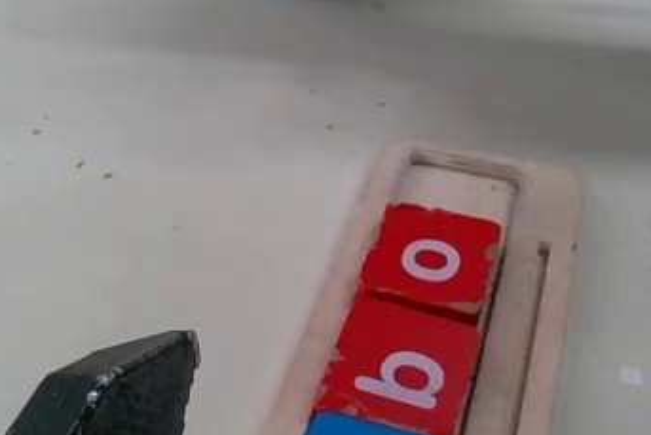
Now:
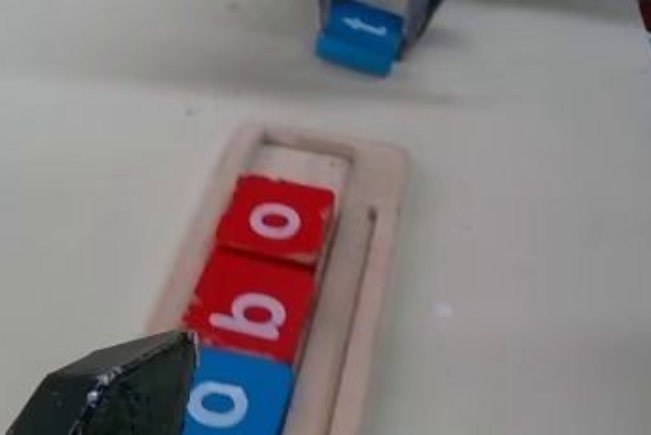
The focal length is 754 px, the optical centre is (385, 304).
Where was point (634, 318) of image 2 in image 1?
out of view
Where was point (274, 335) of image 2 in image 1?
[430, 404]
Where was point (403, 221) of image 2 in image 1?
[579, 260]
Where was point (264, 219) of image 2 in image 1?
[417, 257]
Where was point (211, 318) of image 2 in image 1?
[356, 380]
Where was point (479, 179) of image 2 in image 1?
out of view
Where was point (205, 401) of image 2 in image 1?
out of view
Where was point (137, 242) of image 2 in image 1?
[270, 279]
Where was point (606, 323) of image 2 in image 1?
out of view
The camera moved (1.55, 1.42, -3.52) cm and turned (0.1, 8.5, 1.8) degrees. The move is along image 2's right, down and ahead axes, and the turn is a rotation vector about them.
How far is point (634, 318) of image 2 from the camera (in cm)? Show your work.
In image 1: out of view, so can't triangulate
Estimated depth ≈ 22.8 cm
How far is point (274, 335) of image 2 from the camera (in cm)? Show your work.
In image 1: (430, 404)
Lens distortion: small
Without the rotation = (430, 404) rotated by (-0.1, -8.5, -1.8) degrees = (321, 406)
Disparity in y = 406 − 335 = 71 px
Pixels from centre = 406 − 304 = 102 px
Depth = (focal length × move down − pixels from centre × move ahead) ÷ disparity = (754 × 1.42 − 102 × (-3.52)) ÷ 71 = (1070.68 − (-359.04)) ÷ 71 = 1429.72 ÷ 71 = 20.1 cm
